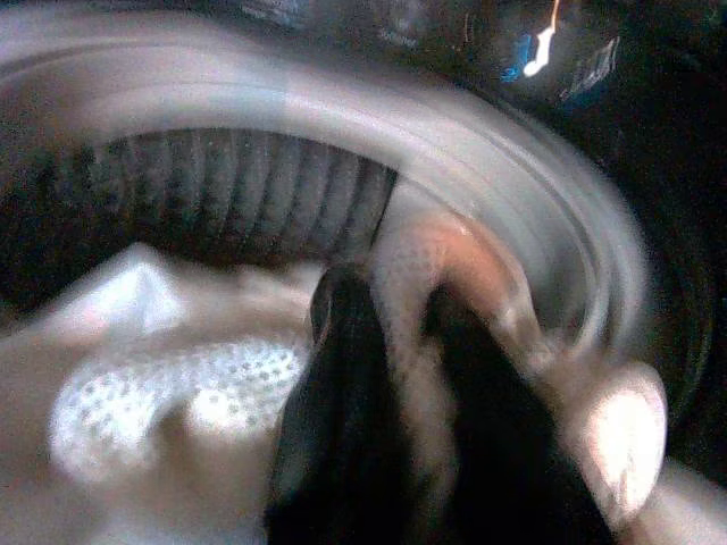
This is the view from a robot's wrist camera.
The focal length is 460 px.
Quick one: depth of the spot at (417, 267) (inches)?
Maybe 3.2 inches.
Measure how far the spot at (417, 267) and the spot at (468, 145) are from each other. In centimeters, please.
~36.7 centimeters
